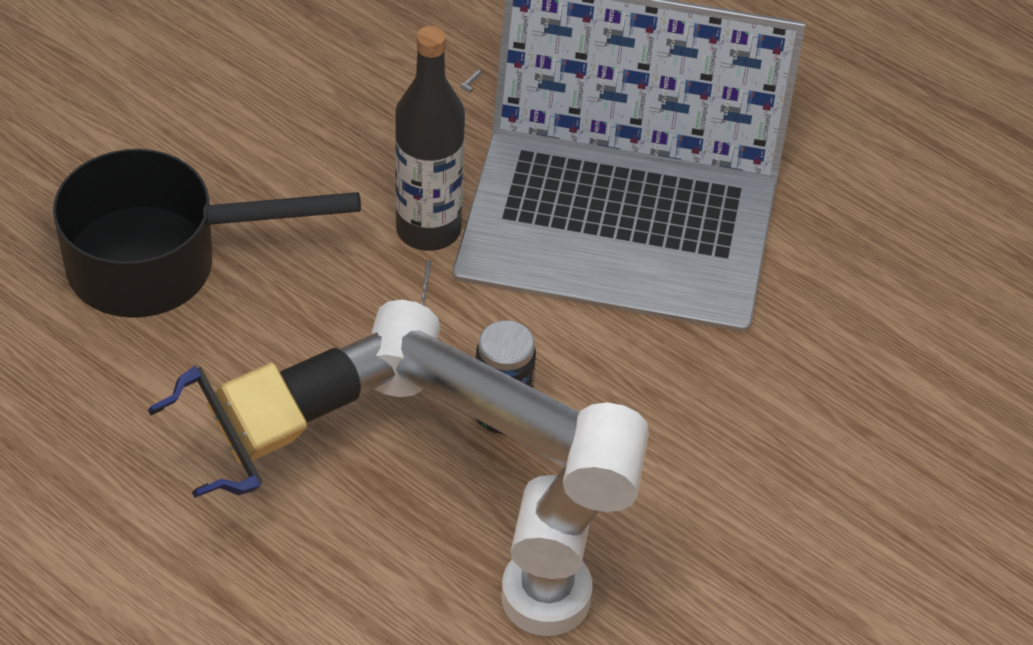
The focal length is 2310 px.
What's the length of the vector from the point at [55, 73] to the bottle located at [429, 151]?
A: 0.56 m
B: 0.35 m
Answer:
A: 0.56 m
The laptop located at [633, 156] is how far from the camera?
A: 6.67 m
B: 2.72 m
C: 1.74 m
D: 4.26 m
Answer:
B: 2.72 m
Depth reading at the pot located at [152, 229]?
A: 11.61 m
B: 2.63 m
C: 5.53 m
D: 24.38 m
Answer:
B: 2.63 m
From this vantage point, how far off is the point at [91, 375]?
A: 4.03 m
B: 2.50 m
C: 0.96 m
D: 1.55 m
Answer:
B: 2.50 m
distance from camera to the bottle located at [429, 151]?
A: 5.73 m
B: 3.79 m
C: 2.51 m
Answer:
C: 2.51 m
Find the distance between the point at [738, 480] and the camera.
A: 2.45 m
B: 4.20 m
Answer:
A: 2.45 m
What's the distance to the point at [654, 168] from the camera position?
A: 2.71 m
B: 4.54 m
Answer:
A: 2.71 m
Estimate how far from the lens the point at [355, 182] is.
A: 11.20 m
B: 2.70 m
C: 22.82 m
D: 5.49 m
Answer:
B: 2.70 m
